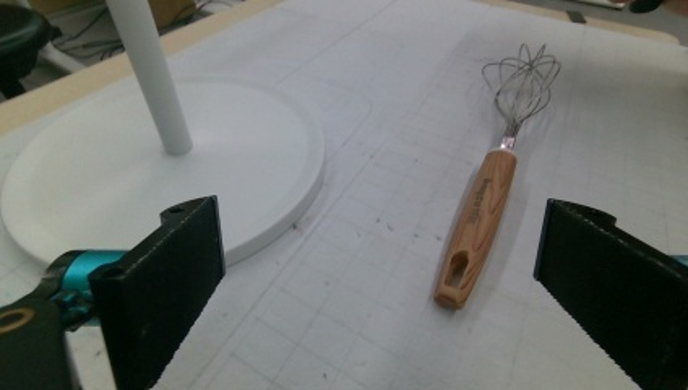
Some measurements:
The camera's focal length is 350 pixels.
Input: The whisk and the handle seen at (474, 233): which is further from the camera?
Output: whisk
Input: Can you estimate how wide the handle seen at (474, 233) actually is? Answer in centimetres. Leave out the unit.
Output: 2.1
